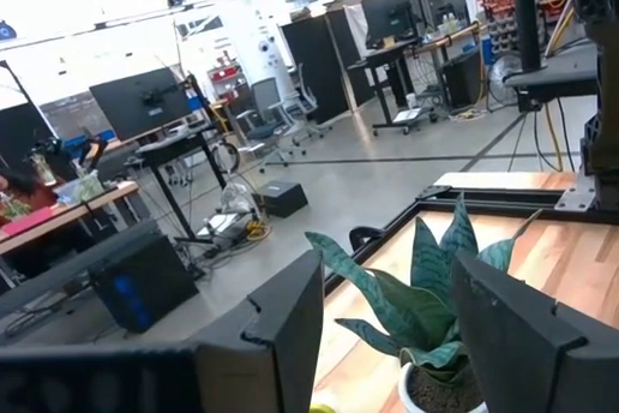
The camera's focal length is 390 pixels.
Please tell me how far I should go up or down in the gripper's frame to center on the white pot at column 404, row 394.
23.2 centimetres down
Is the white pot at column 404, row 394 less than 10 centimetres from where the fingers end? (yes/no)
no
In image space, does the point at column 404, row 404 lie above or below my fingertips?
below
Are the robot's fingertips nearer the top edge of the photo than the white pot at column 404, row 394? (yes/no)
yes
